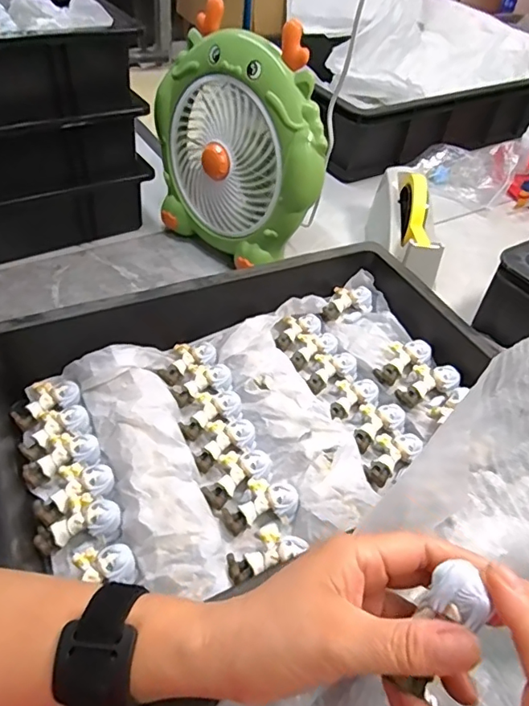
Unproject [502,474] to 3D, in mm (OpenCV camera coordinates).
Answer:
(166, 85, 360)

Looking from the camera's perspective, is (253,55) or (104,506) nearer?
(104,506)

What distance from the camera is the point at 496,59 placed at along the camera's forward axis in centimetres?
101.7

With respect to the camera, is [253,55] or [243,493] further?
[253,55]

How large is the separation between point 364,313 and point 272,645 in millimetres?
425

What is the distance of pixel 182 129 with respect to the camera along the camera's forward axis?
65.5 centimetres

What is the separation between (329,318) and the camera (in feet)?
1.900

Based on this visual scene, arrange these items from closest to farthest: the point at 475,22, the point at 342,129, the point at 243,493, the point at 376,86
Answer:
1. the point at 243,493
2. the point at 342,129
3. the point at 376,86
4. the point at 475,22

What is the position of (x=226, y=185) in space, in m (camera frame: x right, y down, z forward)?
(-0.045, -0.199, 0.611)

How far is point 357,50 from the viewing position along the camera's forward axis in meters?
1.056

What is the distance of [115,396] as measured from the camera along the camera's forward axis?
0.477 meters

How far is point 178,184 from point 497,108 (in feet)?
2.071

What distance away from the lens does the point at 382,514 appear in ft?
0.975

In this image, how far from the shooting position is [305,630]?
0.212m

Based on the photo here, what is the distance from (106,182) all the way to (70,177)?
48 millimetres

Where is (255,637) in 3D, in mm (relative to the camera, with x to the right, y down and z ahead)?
(-4, 119, 215)

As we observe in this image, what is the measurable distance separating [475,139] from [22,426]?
0.931 metres

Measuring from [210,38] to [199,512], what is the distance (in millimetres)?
484

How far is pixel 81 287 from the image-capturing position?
0.652 meters

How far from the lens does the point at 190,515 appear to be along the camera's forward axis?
1.319 ft

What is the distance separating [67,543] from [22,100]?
614 mm

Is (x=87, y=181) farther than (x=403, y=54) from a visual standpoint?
No

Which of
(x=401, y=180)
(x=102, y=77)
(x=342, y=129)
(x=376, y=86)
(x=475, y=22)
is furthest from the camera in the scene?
(x=475, y=22)
